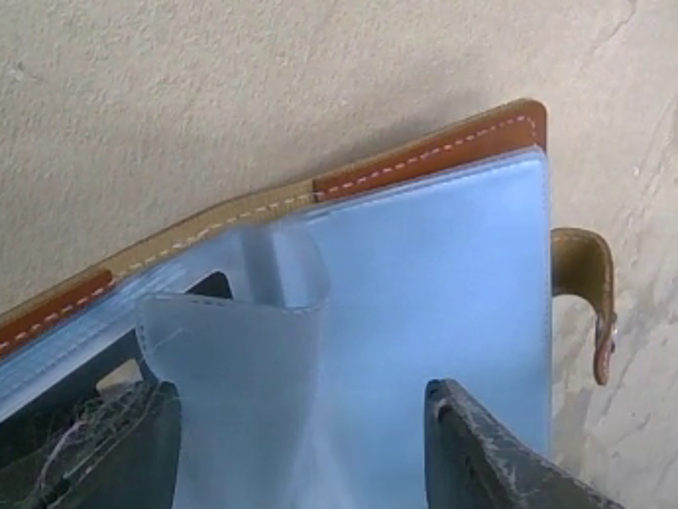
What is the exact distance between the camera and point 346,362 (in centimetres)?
18.1

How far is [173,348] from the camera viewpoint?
153 mm

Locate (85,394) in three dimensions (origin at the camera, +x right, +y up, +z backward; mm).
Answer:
(-43, -24, -145)

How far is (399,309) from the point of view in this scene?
7.04 inches

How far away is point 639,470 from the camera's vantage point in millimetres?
368

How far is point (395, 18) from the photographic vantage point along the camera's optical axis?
181mm

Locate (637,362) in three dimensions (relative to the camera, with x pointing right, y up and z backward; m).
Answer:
(0.117, -0.042, -0.329)

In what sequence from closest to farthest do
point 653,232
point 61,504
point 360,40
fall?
point 61,504 → point 360,40 → point 653,232

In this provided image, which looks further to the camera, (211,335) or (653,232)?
(653,232)

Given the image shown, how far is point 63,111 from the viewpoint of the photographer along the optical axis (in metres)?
0.135

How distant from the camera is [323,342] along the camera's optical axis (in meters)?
0.177

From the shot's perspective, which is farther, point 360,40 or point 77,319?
point 360,40

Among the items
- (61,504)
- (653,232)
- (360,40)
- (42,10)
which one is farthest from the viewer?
(653,232)

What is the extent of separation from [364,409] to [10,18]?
0.109 metres

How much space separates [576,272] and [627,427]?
0.112 metres

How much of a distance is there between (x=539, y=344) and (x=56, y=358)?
0.354ft

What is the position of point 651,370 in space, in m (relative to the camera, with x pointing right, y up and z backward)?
(0.127, -0.047, -0.342)

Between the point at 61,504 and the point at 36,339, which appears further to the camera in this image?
the point at 36,339

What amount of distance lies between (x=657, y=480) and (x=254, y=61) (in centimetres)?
31.5

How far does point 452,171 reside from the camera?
0.558 ft

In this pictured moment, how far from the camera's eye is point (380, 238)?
0.170m

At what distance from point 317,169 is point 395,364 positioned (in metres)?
0.046
